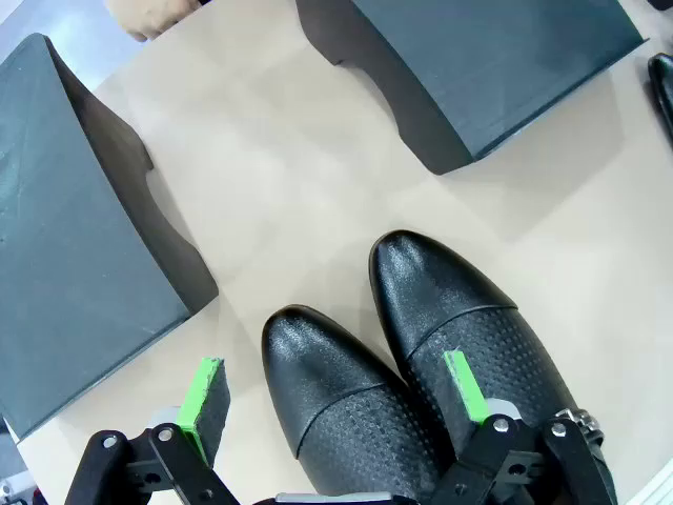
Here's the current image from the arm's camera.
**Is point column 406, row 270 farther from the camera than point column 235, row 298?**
No.

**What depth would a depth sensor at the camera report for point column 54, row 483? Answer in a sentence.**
The distance from the camera to point column 54, row 483 is 25.4 cm.

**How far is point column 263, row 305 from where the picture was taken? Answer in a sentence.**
The range from the camera to point column 263, row 305 is 25.8 cm.

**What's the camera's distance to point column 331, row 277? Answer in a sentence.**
The range from the camera to point column 331, row 277 is 25.6 cm.

